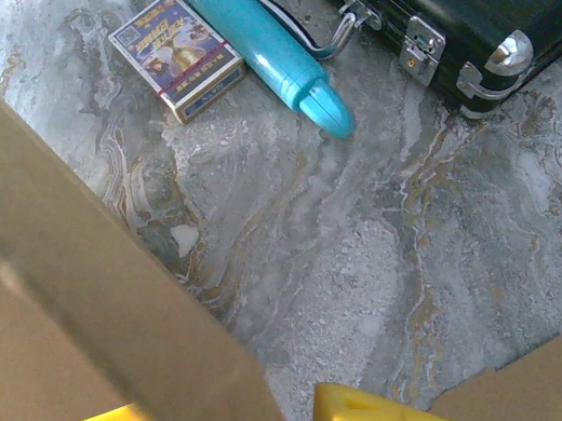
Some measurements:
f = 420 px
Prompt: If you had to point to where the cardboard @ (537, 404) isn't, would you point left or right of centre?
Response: left

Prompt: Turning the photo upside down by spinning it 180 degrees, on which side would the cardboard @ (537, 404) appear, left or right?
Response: left

